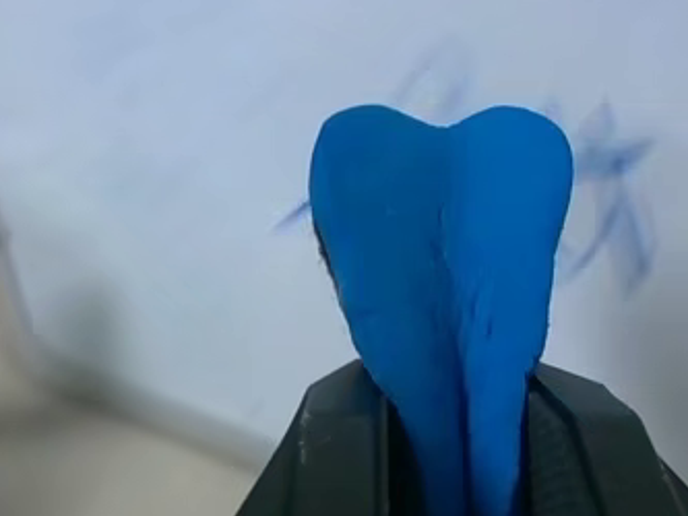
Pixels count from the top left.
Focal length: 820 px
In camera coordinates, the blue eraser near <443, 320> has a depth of 85 mm.
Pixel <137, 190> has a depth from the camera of 204 mm.
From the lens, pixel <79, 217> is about 220 mm away.
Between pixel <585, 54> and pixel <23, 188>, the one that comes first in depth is pixel <585, 54>.
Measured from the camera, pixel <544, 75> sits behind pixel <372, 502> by 76 mm.
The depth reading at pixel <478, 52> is 145 mm.
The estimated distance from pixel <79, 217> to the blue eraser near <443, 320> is 158 mm.
